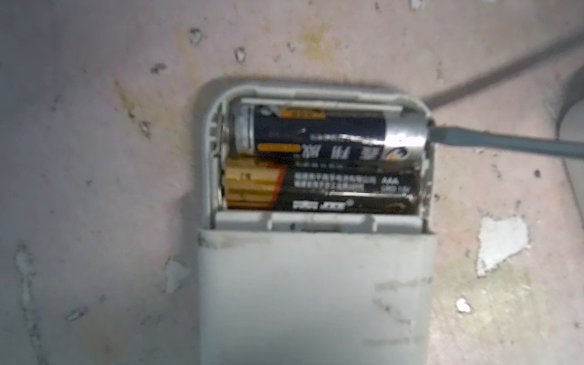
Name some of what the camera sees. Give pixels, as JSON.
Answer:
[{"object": "small remote", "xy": [316, 332]}]

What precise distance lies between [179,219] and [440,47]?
0.249 feet

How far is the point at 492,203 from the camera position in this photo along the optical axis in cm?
8.9

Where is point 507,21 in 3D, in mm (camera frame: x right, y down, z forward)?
(53, -36, 90)

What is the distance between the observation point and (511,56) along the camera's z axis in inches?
3.54

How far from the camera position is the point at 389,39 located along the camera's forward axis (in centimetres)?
9.0

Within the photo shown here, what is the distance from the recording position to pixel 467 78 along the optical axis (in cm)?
9.0

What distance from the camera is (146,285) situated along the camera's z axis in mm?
87

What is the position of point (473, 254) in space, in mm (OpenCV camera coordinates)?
(49, 19, 88)

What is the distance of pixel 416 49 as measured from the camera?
3.53 inches

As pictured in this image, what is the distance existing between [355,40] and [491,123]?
4.0 cm

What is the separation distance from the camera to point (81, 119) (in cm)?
8.8

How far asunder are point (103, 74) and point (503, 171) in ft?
0.333

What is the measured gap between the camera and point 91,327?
8.7cm

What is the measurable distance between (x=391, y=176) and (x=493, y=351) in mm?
59
